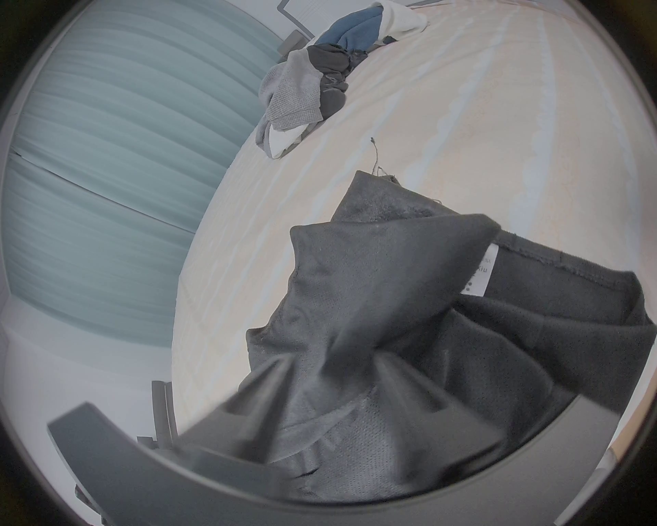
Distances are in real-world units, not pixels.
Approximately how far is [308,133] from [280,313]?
0.939 feet

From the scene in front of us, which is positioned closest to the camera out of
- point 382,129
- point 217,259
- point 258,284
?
point 382,129

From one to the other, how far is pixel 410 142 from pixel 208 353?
0.44 m

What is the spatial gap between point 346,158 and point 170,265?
70.21 inches

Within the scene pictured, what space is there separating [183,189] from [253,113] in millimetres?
773

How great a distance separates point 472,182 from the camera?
0.09 m

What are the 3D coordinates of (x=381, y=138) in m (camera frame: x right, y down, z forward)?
(0.053, -0.122, 0.148)

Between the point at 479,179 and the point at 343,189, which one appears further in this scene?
the point at 343,189

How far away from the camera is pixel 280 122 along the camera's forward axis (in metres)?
0.23

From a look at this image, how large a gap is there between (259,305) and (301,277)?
6.8 cm

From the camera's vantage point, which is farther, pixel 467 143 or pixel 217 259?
pixel 217 259

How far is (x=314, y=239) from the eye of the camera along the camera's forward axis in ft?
0.56

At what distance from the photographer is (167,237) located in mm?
1127

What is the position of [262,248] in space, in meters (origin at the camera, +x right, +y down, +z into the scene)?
(-0.090, -0.019, 0.233)

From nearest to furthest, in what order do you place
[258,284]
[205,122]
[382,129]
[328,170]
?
[382,129]
[328,170]
[258,284]
[205,122]

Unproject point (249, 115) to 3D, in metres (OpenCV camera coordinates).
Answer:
(-0.585, -1.104, 1.024)

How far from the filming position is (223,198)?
1.975ft

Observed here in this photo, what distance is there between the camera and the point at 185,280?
2.492 ft

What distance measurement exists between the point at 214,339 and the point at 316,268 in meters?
0.26

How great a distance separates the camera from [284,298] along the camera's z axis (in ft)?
0.60

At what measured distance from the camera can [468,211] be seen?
86 mm

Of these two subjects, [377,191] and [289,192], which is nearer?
[377,191]

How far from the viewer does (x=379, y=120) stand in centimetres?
15.8
